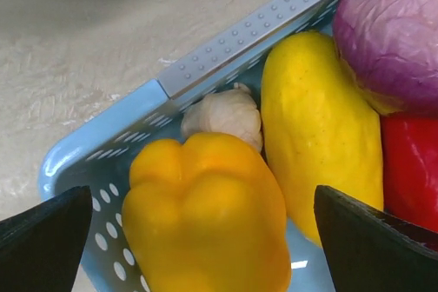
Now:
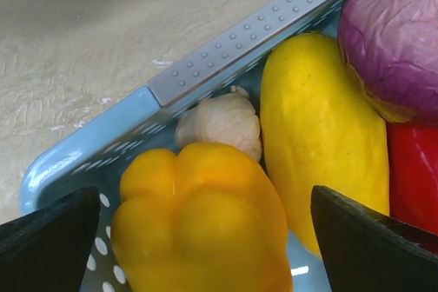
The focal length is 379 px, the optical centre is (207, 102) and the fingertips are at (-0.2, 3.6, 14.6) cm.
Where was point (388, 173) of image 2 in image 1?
[382, 164]
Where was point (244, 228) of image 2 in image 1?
[245, 211]
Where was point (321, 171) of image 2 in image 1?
[317, 160]
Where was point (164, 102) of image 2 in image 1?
[172, 94]
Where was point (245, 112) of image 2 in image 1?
[247, 106]
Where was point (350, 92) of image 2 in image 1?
[345, 86]
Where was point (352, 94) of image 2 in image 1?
[346, 87]
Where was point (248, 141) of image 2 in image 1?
[250, 133]
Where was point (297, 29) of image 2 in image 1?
[296, 28]
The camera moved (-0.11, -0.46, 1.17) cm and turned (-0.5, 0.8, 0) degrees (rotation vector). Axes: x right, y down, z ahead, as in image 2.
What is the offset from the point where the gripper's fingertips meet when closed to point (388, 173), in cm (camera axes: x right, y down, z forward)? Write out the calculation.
In image 1: (382, 164)
Lens distortion: small
Without the rotation = (382, 164) rotated by (0.5, -0.8, 0) degrees = (375, 160)
Parallax in x = 375 − 388 = -13 px
Pixels from centre = 375 − 207 = 168 px
Depth = (focal length × move right − pixels from centre × move ahead) ÷ parallax = (379 × (-0.11) − 168 × 1.17) ÷ (-13) = (-41.69 − 196.56) ÷ (-13) = -238.25 ÷ (-13) = 18.3 cm
Right of the camera = (x − centre x) × depth ÷ focal length = (388 − 207) × 18.3 ÷ 379 = 8.7 cm
Down from the camera = (y − centre y) × depth ÷ focal length = (173 − 102) × 18.3 ÷ 379 = 3.4 cm
From the fingertips = (right, down, depth) − fingertips = (8.7, 3.4, 18.3) − (-0.2, 3.6, 14.6) = (8.9, -0.2, 3.7) cm
Would the fingertips close on that exact spot? no
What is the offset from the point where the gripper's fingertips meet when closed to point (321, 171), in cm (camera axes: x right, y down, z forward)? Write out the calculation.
In image 1: (317, 160)
Lens distortion: small
Without the rotation = (317, 160) rotated by (0.5, -0.8, 0) degrees = (311, 156)
Parallax in y = 156 − 171 = -15 px
Pixels from centre = 156 − 102 = 54 px
Depth = (focal length × move down − pixels from centre × move ahead) ÷ parallax = (379 × (-0.46) − 54 × 1.17) ÷ (-15) = (-174.34 − 63.18) ÷ (-15) = -237.52 ÷ (-15) = 15.8 cm
Right of the camera = (x − centre x) × depth ÷ focal length = (321 − 207) × 15.8 ÷ 379 = 4.8 cm
Down from the camera = (y − centre y) × depth ÷ focal length = (171 − 102) × 15.8 ÷ 379 = 2.9 cm
From the fingertips = (right, down, depth) − fingertips = (4.8, 2.9, 15.8) − (-0.2, 3.6, 14.6) = (5.0, -0.7, 1.2) cm
Would the fingertips close on that exact spot? no
